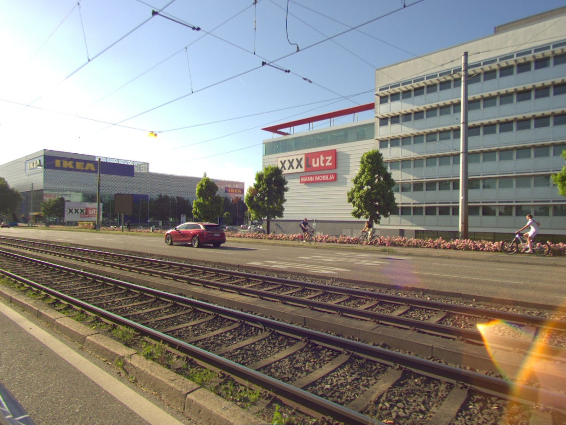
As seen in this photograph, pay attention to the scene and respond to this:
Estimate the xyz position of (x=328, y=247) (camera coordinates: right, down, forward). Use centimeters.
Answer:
(291, 215, 2274)

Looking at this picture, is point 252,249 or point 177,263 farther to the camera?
point 252,249

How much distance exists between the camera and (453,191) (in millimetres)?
48713

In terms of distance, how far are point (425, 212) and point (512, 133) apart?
14085 millimetres

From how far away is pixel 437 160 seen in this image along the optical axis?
5017 centimetres

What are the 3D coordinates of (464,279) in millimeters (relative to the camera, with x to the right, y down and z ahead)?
(5307, 1903, 10506)

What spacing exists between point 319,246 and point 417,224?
32327 millimetres

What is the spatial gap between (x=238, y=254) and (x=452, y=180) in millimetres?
39223

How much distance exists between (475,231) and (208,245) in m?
39.6

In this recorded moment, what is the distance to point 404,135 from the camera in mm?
51946

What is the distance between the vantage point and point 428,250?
20.8 meters

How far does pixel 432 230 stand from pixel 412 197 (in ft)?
18.0

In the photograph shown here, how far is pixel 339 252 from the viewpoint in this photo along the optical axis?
2112 centimetres

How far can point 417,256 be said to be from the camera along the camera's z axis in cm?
1795

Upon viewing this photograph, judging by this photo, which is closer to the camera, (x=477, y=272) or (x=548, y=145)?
(x=477, y=272)

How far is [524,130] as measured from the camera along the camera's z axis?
43547 mm

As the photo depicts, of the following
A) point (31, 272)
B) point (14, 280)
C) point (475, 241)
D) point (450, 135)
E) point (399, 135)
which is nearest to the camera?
point (14, 280)

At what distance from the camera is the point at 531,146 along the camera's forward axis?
42.7 metres

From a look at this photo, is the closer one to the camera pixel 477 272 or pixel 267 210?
pixel 477 272

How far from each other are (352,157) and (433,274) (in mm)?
69049

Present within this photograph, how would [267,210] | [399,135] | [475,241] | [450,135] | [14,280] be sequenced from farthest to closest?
[399,135] → [450,135] → [267,210] → [475,241] → [14,280]

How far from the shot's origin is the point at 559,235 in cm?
4122

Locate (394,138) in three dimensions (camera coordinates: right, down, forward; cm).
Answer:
(1697, -1088, 5403)
